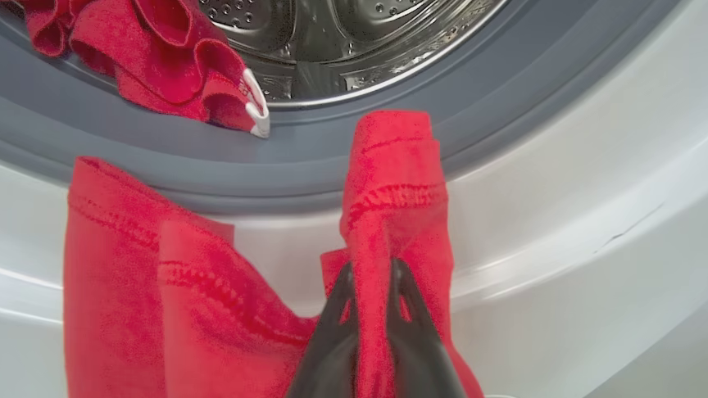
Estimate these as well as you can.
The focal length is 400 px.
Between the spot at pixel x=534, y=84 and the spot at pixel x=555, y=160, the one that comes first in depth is the spot at pixel x=534, y=84.
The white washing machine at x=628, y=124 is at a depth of 166 mm.
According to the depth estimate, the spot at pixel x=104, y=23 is 187 mm from the camera.
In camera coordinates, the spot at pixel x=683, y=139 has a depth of 164 mm.
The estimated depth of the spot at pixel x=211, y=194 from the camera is 179 mm.
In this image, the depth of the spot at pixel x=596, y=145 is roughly 172 mm.
